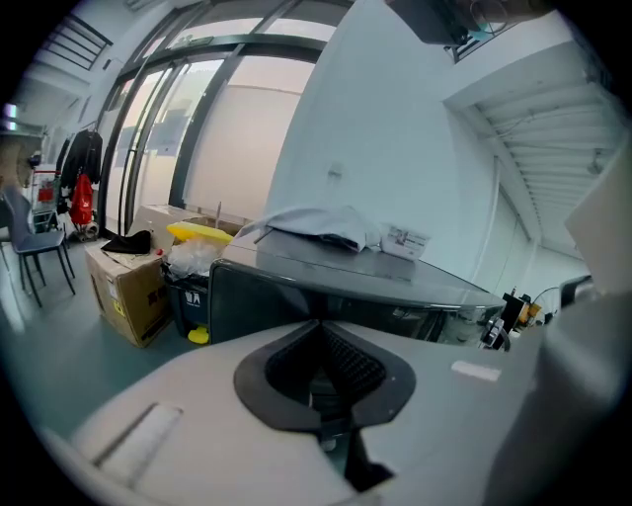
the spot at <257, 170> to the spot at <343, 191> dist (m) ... 0.740
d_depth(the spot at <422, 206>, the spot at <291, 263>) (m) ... 0.874
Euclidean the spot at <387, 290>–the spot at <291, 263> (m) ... 0.090
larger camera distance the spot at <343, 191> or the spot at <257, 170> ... spot at <257, 170>
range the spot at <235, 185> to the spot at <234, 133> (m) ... 0.468
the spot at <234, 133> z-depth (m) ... 0.988
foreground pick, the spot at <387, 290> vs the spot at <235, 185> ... spot at <387, 290>
